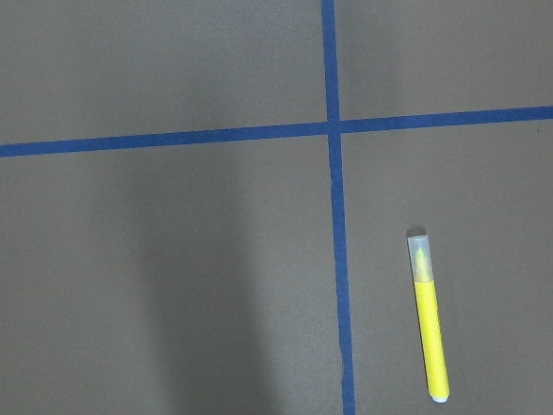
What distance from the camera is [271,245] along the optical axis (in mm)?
356

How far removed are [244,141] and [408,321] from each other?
0.649 feet

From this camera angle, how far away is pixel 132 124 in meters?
0.35

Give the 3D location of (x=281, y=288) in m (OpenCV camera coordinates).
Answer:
(0.004, 0.066, 0.358)

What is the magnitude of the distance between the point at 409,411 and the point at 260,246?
184mm

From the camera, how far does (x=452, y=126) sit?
0.34 m

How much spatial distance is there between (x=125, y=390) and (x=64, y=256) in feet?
0.41

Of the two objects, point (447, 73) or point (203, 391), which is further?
point (203, 391)

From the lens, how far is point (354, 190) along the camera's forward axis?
35.0cm

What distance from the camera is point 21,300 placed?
0.37 meters

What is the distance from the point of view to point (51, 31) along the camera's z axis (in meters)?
0.35

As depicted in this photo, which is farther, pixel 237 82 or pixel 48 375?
pixel 48 375

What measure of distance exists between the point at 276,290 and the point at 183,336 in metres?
0.09

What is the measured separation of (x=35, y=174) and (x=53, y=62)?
9.3 cm

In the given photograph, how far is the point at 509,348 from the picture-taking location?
0.35 metres

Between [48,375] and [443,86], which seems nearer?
[443,86]

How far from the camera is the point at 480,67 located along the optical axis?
1.113 ft

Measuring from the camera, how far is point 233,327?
362 millimetres

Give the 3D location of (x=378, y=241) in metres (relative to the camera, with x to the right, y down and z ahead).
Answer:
(0.082, 0.028, 0.352)

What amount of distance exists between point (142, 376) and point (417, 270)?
0.802ft

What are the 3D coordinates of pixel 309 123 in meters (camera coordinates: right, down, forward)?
(0.027, -0.068, 0.348)
